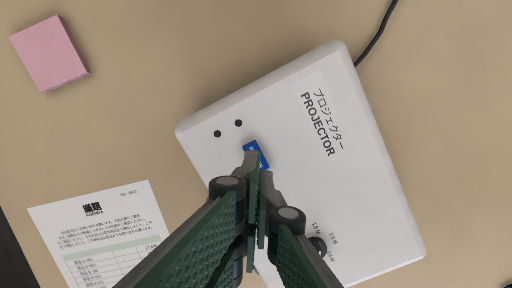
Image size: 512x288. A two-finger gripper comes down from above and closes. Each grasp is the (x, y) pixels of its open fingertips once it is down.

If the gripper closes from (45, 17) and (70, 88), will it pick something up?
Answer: Yes

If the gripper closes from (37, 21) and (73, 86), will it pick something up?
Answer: Yes

